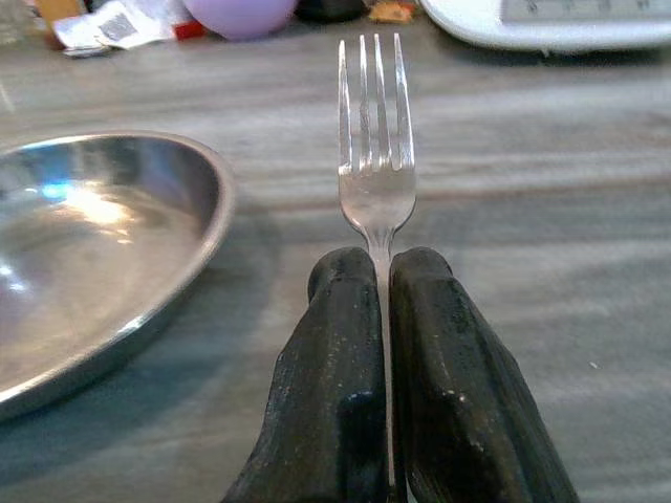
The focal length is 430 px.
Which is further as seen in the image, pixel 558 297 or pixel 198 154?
pixel 198 154

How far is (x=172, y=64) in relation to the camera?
42.4 cm

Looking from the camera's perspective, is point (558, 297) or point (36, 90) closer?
point (558, 297)

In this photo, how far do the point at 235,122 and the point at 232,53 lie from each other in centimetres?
19.0

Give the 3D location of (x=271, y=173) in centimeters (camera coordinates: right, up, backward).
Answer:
(-3.4, 3.8, -22.9)

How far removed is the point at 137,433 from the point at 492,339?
0.337ft

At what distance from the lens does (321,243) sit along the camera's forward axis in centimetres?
17.9

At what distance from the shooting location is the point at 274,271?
0.550 feet

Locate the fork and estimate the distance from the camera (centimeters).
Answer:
[375, 156], 14.5 centimeters

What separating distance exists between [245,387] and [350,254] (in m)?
0.059

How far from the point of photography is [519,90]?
11.80 inches

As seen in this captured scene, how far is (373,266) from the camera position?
0.097m

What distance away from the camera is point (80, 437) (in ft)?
0.391

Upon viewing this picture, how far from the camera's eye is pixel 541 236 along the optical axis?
173mm

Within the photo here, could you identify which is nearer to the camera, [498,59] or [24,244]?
[24,244]

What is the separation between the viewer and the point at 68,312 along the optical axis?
6.07 inches

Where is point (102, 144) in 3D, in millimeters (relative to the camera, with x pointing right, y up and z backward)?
(-110, 48, -202)

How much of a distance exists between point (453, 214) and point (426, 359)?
0.136m
